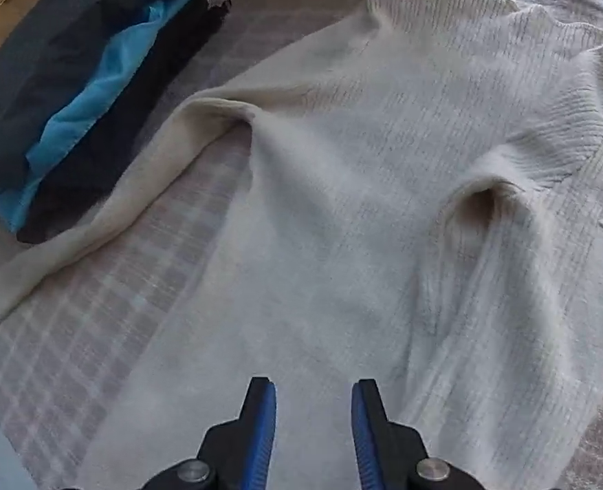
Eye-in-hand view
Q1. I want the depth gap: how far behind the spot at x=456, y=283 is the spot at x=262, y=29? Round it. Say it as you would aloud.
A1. sixteen centimetres

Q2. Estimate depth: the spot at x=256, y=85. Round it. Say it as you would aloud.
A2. thirty-one centimetres

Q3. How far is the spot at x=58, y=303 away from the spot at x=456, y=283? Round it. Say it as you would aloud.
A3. twenty-nine centimetres

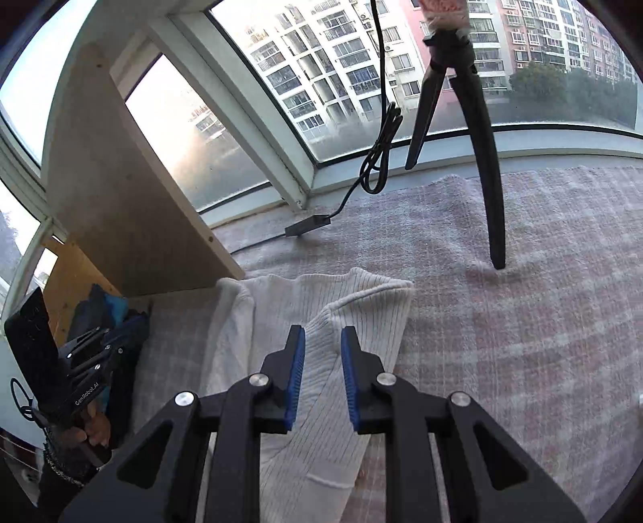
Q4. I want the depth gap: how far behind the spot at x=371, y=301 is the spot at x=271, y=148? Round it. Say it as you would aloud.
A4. seven centimetres

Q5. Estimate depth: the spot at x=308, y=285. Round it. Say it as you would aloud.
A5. twenty-six centimetres

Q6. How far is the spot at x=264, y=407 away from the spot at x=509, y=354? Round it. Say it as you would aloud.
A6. eighteen centimetres

